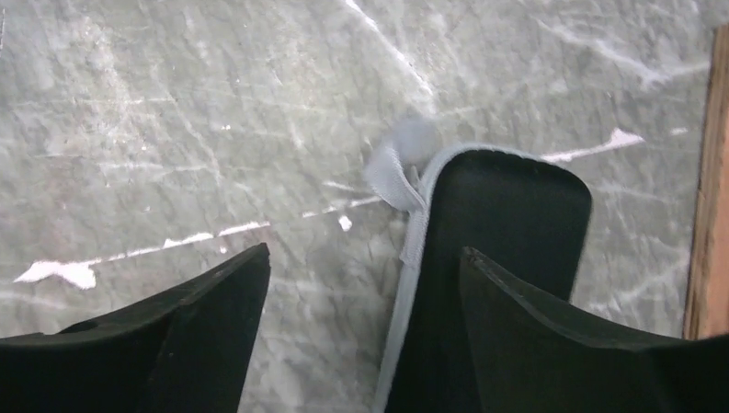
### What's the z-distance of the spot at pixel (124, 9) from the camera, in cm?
17.9 centimetres.

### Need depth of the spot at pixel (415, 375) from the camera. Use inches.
7.0 inches.

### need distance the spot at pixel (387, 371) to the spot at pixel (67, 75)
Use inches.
8.0 inches.

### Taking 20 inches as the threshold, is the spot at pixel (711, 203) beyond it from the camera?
No.

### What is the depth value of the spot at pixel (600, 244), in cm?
22.6 centimetres.

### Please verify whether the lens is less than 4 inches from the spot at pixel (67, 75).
No.

